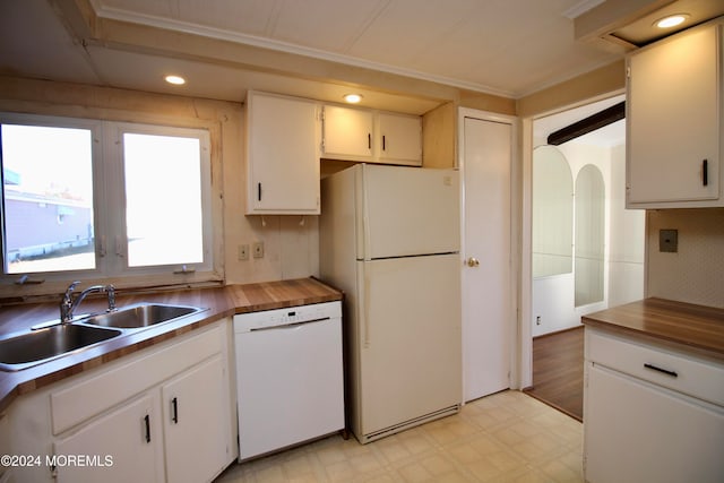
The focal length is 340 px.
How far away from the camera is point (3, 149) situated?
6.14 feet

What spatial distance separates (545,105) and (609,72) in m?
0.42

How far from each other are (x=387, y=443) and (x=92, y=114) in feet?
8.70

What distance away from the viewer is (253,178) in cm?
212

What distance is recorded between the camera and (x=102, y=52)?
1.62m

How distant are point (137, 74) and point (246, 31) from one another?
2.28 feet

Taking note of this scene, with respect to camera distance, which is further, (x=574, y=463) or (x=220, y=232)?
(x=220, y=232)

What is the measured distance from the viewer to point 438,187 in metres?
2.18

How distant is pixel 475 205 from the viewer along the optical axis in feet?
8.10

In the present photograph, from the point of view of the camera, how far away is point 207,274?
231 centimetres

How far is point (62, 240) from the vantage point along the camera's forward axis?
6.49ft

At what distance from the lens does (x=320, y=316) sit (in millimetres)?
1984

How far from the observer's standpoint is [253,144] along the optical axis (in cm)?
210

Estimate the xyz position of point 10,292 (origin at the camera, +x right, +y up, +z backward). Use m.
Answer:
(-1.95, -0.28, -1.88)

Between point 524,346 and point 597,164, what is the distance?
2.78 m

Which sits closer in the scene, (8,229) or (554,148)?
(8,229)

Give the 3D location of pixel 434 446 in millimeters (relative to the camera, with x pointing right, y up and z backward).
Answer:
(437, -1227, -2031)

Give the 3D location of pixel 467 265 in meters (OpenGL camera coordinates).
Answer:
(0.77, -0.17, -2.46)

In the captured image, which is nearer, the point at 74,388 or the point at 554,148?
the point at 74,388

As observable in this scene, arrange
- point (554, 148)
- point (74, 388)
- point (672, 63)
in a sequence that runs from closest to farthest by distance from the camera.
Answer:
point (74, 388)
point (672, 63)
point (554, 148)

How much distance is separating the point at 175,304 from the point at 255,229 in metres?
0.77

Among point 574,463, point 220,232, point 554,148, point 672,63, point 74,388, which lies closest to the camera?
point 74,388

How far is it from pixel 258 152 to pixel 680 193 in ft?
7.22
